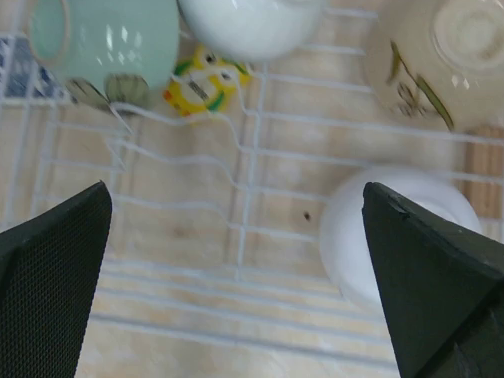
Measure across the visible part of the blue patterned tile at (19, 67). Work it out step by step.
Physical span ≈ 5.8 cm
Edge pixels: (19, 35), (19, 100)
Span in pixels = 100 − 35 = 65 px
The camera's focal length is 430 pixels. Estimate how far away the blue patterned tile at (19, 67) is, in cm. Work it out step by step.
Depth = focal length × physical span ÷ span in pixels = 430 × 5.8 ÷ 65 = 38.4 cm
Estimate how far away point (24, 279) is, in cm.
8.8
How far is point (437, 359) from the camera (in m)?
0.09
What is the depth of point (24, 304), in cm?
8.8
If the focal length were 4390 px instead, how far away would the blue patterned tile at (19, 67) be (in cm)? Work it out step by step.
Depth = focal length × physical span ÷ span in pixels = 4390 × 5.8 ÷ 65 = 391.7 cm
